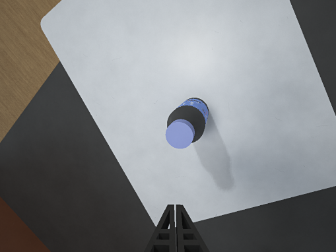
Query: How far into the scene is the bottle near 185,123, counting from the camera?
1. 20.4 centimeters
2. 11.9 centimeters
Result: 1.
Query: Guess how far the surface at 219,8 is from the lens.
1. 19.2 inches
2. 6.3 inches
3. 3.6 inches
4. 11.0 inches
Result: 4.
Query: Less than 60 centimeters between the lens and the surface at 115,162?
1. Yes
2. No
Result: 1.
